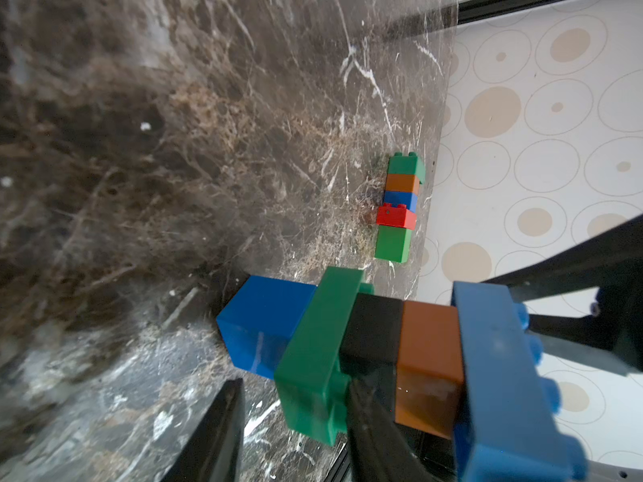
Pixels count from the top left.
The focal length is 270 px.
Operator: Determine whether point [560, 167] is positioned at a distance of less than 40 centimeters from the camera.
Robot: nope
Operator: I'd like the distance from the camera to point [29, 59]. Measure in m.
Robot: roughly 0.059 meters
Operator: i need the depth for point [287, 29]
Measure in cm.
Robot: roughly 14.1 centimeters
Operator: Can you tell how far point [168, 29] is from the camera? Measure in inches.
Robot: roughly 3.4 inches
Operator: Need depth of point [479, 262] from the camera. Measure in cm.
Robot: roughly 70.7 centimeters
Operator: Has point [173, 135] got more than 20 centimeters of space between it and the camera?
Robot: nope
